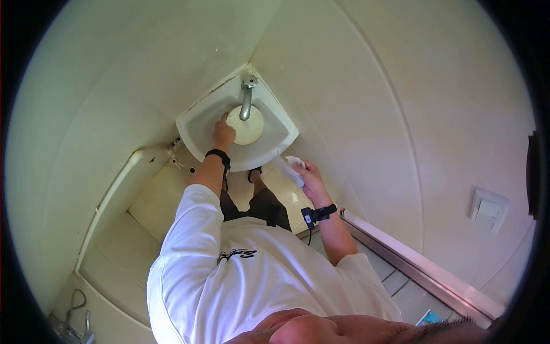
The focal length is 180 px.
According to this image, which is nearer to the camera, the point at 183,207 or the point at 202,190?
the point at 183,207

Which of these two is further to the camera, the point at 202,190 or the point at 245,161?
the point at 245,161

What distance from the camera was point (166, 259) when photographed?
0.20 meters

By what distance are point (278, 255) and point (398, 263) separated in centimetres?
105.7

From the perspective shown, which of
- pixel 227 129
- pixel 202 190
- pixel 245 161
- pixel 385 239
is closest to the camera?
pixel 202 190

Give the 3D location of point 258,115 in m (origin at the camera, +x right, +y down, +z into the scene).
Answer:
(-0.048, -0.222, 0.624)

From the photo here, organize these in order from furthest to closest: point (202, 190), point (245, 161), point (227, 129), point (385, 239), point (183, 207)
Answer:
point (385, 239) → point (245, 161) → point (227, 129) → point (202, 190) → point (183, 207)

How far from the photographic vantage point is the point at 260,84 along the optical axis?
0.54m

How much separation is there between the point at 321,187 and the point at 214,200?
304 mm

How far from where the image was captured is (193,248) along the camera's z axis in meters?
0.23

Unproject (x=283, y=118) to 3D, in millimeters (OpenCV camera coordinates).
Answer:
(41, -201, 607)

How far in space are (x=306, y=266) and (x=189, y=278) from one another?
0.21 m

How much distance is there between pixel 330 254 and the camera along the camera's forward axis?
44.2 cm

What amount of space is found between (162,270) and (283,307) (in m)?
0.17

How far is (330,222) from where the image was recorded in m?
0.47

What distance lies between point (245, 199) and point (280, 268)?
106.3cm

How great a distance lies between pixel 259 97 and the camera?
556mm

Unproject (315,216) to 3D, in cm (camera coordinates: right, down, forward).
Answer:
(13.0, 12.1, 50.2)

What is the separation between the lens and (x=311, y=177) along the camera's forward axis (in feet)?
1.69

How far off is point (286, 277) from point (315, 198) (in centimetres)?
29.0

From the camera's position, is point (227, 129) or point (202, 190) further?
point (227, 129)

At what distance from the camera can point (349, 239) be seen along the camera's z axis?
0.43 meters

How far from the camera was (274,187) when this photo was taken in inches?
53.28
